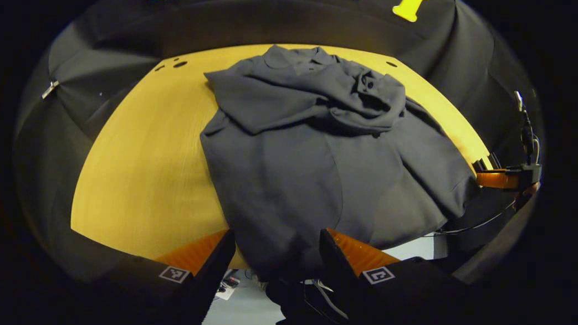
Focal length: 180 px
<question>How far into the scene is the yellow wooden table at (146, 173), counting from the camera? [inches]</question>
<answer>8.4</answer>
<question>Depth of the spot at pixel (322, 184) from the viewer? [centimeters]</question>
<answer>22.1</answer>
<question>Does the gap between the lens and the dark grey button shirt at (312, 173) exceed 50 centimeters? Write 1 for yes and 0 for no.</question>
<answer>0</answer>
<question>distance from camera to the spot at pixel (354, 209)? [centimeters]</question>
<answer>20.2</answer>
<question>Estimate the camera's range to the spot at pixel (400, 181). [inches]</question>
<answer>8.9</answer>
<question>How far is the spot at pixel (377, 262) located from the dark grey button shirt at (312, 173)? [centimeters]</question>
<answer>15.8</answer>
